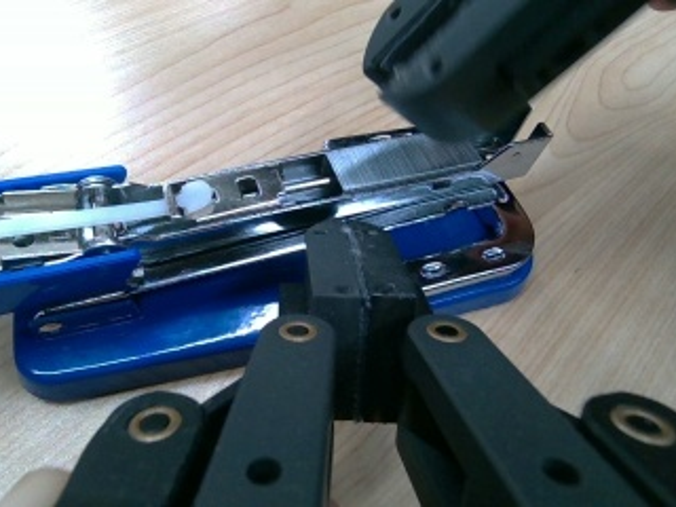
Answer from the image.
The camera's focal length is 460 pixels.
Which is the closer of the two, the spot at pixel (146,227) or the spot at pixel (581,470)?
the spot at pixel (581,470)
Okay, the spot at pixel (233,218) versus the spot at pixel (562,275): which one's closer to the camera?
the spot at pixel (233,218)
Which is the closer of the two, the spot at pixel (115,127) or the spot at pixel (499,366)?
the spot at pixel (499,366)
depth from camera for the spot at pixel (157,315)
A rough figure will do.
~4 in
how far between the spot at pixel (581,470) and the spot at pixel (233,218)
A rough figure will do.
~3 in
